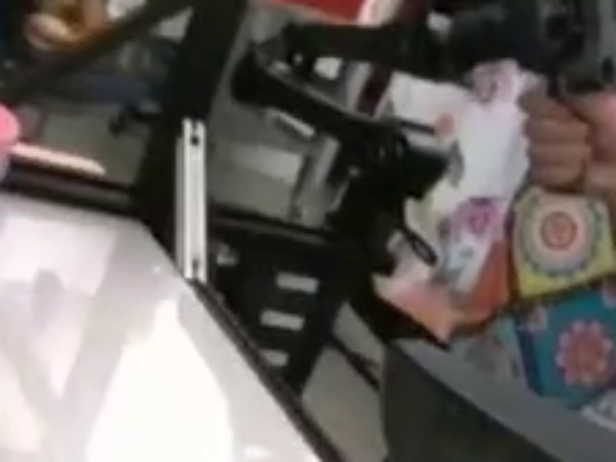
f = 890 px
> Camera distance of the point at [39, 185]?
around 81.2 centimetres
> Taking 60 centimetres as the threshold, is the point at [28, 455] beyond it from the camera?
no
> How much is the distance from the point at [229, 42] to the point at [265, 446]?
around 40.3 centimetres
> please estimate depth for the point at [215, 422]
around 54.1 centimetres
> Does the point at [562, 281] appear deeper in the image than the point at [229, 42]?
yes
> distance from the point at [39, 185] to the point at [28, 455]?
around 43.0 centimetres
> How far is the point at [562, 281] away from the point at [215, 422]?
around 249.7 centimetres
